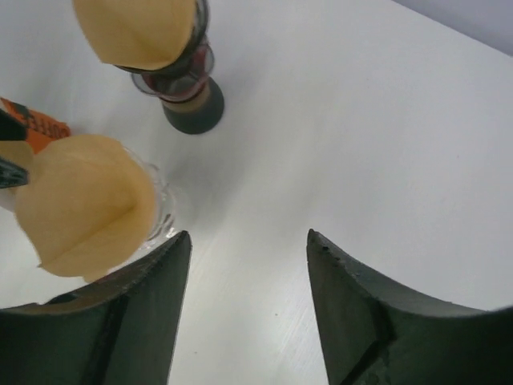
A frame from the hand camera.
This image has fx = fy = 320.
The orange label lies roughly 39 centimetres from the fingertips.
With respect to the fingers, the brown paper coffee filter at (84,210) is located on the left.
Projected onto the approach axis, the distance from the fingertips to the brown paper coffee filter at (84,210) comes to 8 centimetres.
